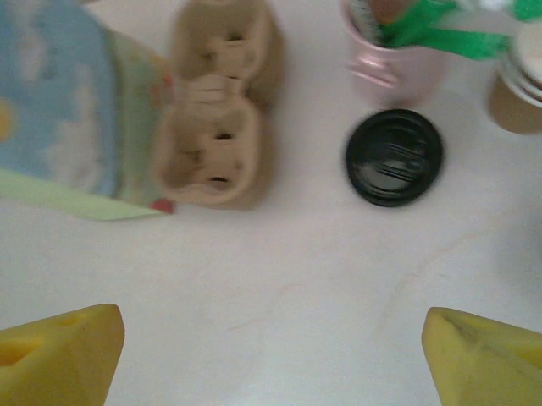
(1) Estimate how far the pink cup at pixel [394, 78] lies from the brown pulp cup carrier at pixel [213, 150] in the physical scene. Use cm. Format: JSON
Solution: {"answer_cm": 18.5}
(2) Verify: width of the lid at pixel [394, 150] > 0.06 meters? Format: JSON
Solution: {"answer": true}
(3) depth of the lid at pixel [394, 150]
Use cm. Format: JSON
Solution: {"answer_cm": 32.4}
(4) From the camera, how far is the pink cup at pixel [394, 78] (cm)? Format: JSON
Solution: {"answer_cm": 28.2}
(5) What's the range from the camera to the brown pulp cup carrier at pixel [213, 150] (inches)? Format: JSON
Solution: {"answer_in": 13.8}
